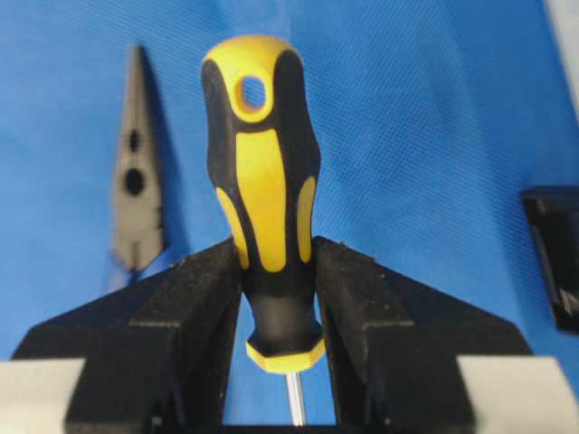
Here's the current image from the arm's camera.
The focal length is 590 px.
proximity winner the surface at [221, 329] vs the surface at [554, 28]:
the surface at [221, 329]
camera-to-surface at [95, 256] distance:
20.7 centimetres
the surface at [523, 231] camera depth:
18.9 centimetres
